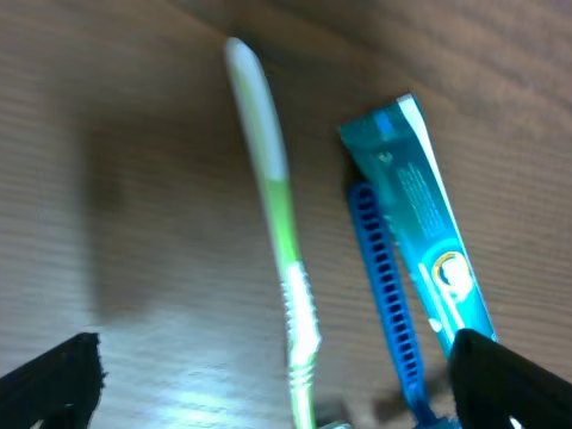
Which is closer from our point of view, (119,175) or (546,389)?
(546,389)

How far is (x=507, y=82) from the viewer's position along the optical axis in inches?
6.62

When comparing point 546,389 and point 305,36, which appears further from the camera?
point 305,36

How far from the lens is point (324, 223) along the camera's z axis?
0.507ft

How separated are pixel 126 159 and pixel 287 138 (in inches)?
2.32

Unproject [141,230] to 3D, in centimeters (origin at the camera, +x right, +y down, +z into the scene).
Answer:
(-5.2, 0.6, 13.7)

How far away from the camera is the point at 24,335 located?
13.1cm

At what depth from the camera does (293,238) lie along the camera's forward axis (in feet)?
0.493

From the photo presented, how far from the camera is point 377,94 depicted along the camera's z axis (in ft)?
0.505

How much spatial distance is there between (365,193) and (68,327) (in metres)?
0.120

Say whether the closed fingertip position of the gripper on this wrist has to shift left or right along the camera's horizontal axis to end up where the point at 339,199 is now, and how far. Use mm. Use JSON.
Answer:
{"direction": "right", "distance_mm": 26}

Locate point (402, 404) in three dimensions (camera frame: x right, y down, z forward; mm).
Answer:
(51, 84, 173)

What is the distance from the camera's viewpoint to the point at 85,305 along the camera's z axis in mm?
135

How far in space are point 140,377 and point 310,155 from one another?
0.348ft

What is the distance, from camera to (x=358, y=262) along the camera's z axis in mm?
160

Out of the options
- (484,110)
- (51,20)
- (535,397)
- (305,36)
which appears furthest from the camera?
(484,110)

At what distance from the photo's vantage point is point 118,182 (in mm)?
134

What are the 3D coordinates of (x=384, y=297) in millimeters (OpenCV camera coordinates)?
(39, 33, 155)

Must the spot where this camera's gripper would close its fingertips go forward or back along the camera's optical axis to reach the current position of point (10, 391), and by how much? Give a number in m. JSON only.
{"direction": "back", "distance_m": 0.029}

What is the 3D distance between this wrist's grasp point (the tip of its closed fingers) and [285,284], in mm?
58

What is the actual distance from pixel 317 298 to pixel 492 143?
0.330 feet

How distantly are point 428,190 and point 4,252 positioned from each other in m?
0.154

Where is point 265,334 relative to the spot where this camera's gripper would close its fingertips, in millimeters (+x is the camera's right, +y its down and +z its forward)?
(-3, 14, 58)

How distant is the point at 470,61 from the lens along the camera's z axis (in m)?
0.163

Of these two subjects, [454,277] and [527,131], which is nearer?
[454,277]

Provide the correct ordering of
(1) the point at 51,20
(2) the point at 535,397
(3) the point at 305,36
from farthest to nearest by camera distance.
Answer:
(3) the point at 305,36, (1) the point at 51,20, (2) the point at 535,397

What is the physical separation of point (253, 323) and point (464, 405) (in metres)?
0.082
